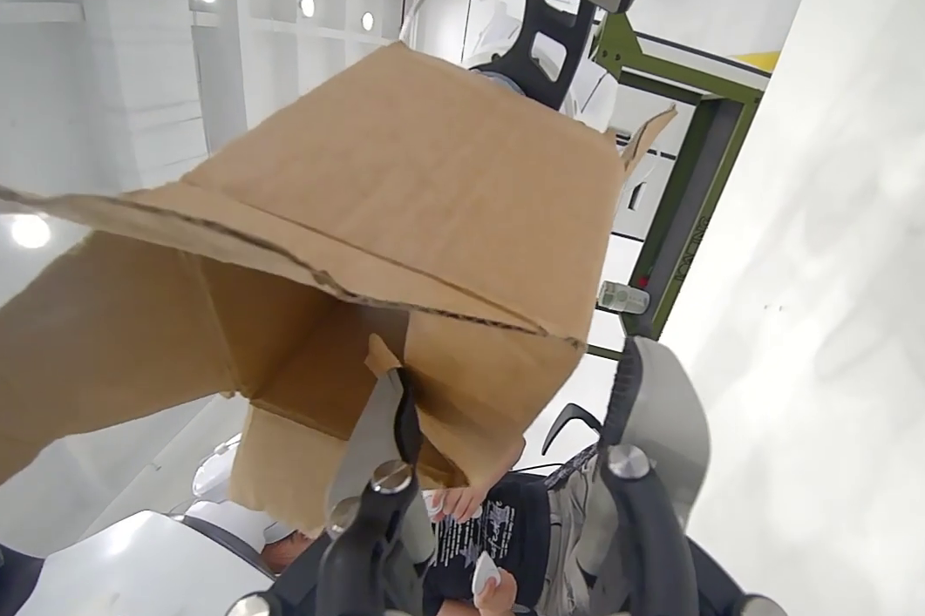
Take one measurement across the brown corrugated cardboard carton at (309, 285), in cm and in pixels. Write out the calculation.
Real size ≈ 13.9 cm
Endpoints: (282, 518), (335, 76)
Size in the image = √((335 − 282)² + (518 − 76)²) = 445 px
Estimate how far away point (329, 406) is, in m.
0.136
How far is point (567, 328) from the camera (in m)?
0.085
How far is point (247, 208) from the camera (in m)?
0.073
